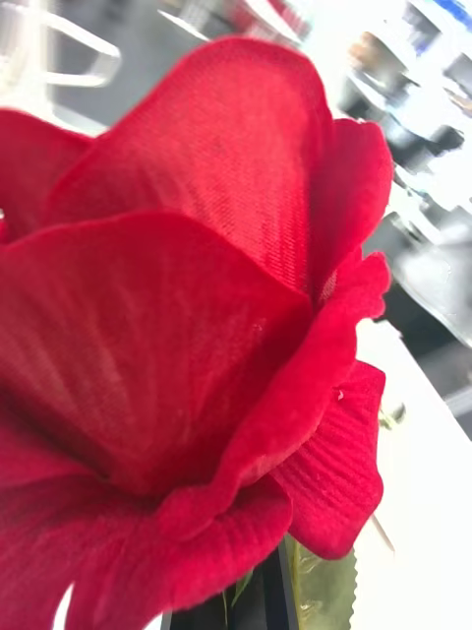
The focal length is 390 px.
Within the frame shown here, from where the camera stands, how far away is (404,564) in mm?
582

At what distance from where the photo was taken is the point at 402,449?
781 millimetres

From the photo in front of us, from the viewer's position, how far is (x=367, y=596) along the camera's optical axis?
51.8cm

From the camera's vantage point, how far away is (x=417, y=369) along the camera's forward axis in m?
0.783

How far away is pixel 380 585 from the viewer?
54.3 cm

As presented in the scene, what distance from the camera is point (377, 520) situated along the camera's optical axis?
1.948ft

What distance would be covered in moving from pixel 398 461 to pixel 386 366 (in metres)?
0.189

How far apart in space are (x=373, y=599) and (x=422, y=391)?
40.0 centimetres

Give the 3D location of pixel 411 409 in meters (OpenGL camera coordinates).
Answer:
(0.367, -0.196, -0.792)

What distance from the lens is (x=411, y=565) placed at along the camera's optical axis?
572mm

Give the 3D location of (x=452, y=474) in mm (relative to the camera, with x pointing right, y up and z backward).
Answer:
(432, -316, -754)

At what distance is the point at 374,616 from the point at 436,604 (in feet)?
0.529

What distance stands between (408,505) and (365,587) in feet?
0.689

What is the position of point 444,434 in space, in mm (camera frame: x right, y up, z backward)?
(419, -237, -759)

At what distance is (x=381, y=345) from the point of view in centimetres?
82.3

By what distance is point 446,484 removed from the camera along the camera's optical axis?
760mm

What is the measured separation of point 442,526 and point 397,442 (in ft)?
0.531
